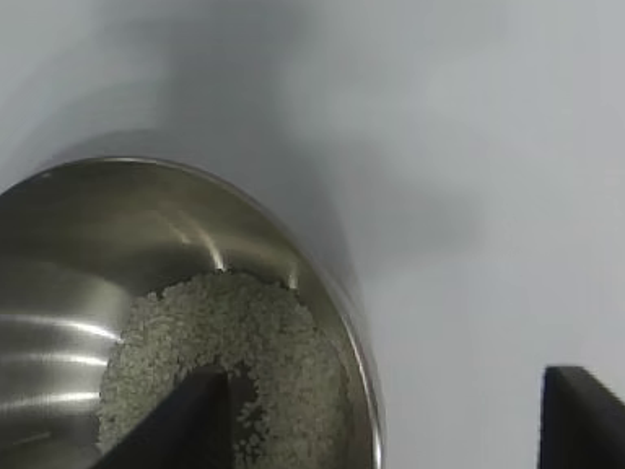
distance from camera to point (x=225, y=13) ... 403 millimetres
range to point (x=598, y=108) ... 342 millimetres
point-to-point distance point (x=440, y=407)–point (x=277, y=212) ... 113 millimetres
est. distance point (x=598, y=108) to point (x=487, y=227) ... 68 millimetres
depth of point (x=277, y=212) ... 383 millimetres
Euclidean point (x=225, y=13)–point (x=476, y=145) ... 139 millimetres
